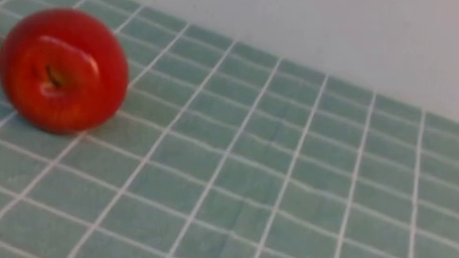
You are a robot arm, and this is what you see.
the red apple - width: 3.2 inches
